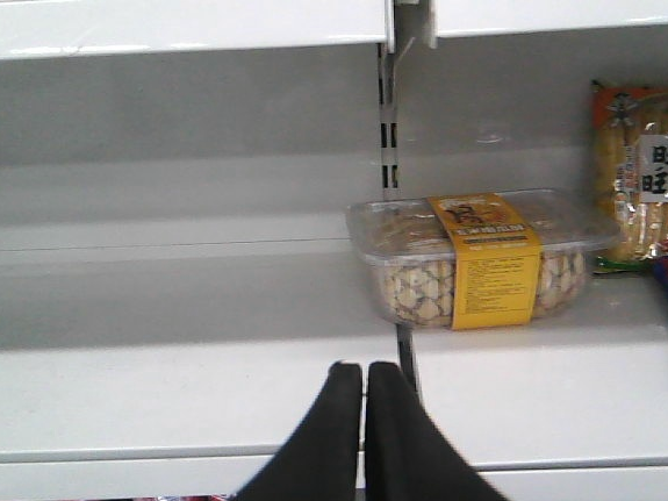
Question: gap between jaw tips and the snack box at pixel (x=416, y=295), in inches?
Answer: 15.8 inches

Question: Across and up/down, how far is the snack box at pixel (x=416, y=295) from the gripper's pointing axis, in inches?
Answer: right by 1.9 inches and down by 5.7 inches

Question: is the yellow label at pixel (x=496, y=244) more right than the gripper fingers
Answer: yes

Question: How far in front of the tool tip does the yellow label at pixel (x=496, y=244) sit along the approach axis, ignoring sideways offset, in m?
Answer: 0.363 metres

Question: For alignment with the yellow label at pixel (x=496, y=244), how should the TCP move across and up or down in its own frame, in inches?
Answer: right by 4.5 inches and down by 3.7 inches

